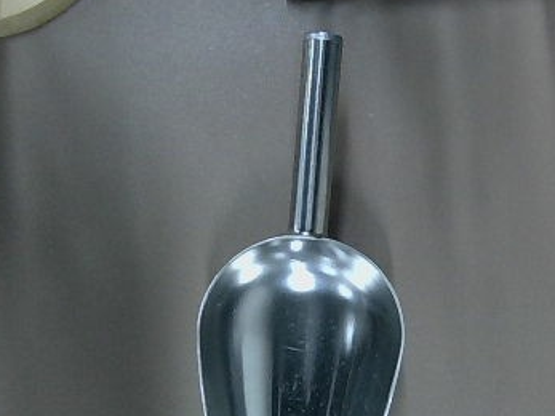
In camera coordinates, the spot at 205,5 has a depth of 40.5cm.
The distance between the lens and the spot at 179,247 is 39.2cm.
From the spot at 154,160 to the steel scoop @ 303,394 it is 14.5cm.
The depth at the spot at 519,136 is 39.1cm.
The estimated depth of the spot at 259,296 from the camera is 35.3cm.
The steel scoop @ 303,394 has a depth from the camera of 35.7cm.
